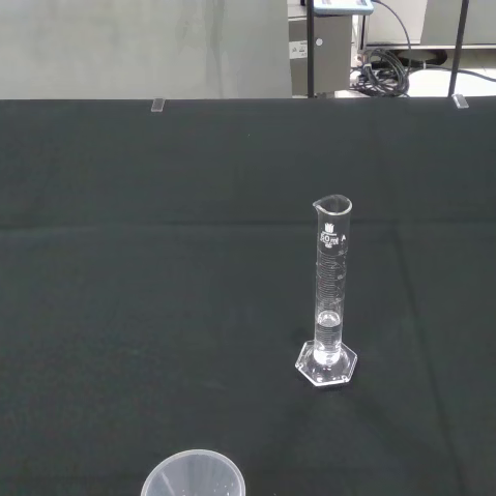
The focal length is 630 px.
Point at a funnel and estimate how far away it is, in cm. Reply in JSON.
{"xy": [193, 474], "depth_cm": 46.1}
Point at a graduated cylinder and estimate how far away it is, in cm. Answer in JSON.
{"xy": [328, 312], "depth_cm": 57.6}
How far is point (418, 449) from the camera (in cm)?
55.9
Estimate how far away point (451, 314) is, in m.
0.684
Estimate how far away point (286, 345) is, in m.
0.647
